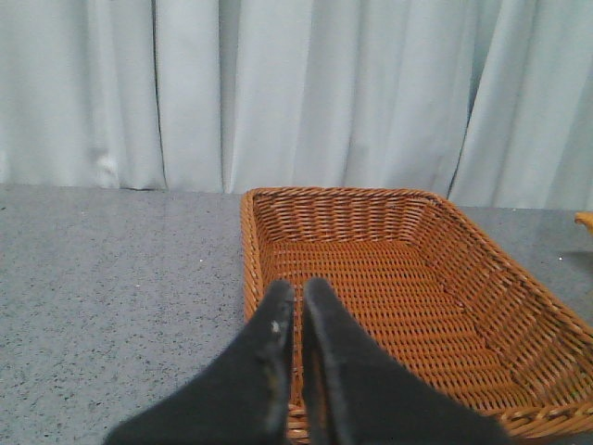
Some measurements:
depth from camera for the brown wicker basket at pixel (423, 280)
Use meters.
0.472
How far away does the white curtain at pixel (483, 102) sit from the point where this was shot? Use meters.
0.641
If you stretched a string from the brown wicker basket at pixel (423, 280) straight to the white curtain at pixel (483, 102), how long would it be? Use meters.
0.306
